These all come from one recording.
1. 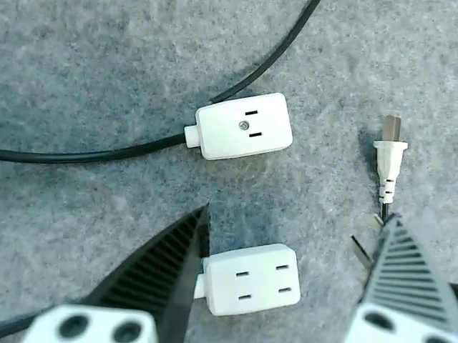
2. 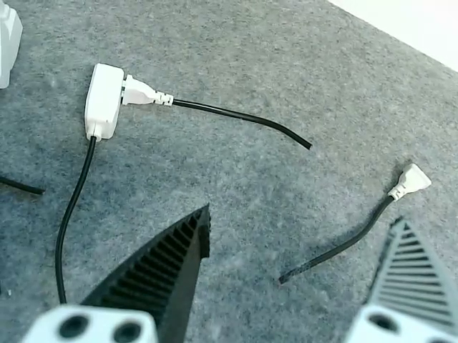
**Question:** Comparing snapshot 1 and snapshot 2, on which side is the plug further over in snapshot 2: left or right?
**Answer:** Left

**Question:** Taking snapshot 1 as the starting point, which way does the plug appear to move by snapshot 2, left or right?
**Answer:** Left

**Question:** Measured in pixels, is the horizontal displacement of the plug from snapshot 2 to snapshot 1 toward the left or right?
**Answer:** Right

